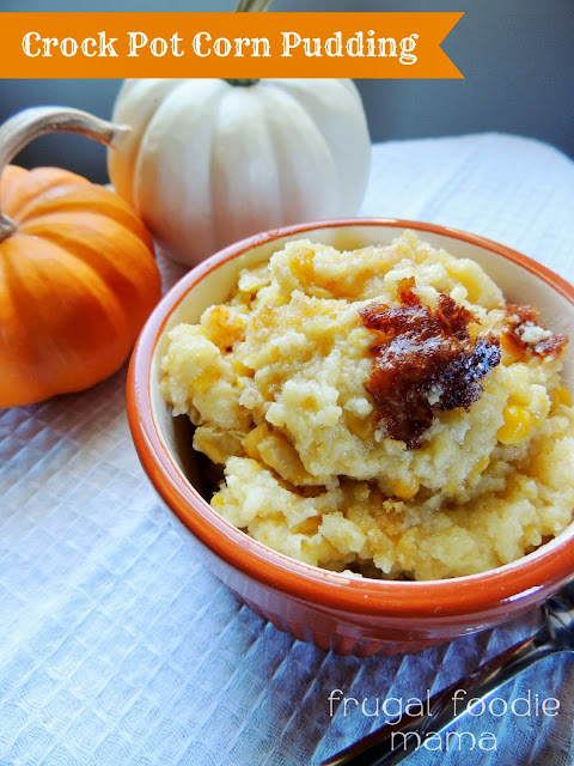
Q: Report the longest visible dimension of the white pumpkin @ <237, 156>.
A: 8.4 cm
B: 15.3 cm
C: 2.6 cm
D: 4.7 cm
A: A
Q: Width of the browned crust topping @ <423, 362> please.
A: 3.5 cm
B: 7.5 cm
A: A
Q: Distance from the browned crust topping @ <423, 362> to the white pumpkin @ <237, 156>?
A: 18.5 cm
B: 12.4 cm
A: B
